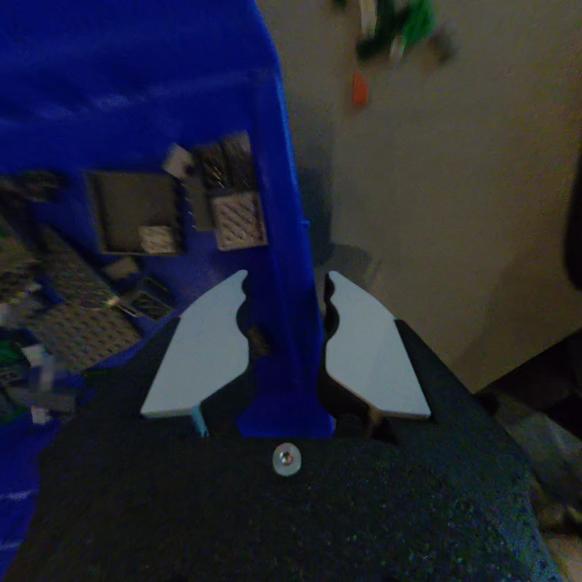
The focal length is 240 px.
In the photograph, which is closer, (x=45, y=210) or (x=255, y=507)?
(x=255, y=507)

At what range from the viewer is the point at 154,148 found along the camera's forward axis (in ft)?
0.46

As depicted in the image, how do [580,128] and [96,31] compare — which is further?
[580,128]

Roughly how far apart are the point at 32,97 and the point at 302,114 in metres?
0.12

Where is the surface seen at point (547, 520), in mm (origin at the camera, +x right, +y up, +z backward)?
(1396, -1250, -1327)

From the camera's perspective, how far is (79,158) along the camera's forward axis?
0.13 m

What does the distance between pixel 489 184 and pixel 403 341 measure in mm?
147

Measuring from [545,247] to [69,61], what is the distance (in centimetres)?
27.1

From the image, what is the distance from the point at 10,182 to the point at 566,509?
2.33 m

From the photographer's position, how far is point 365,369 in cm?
7.3

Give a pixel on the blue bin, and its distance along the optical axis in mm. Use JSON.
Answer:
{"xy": [277, 188], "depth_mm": 111}

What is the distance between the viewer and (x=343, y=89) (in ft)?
0.47

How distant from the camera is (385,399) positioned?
0.07 m

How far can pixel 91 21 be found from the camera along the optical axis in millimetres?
65

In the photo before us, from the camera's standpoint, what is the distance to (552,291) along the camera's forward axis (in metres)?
0.18

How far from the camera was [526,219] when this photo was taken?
0.547 ft

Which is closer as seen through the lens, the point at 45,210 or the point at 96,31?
the point at 96,31

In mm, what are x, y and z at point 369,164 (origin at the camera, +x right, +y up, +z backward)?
(49, 80, -154)
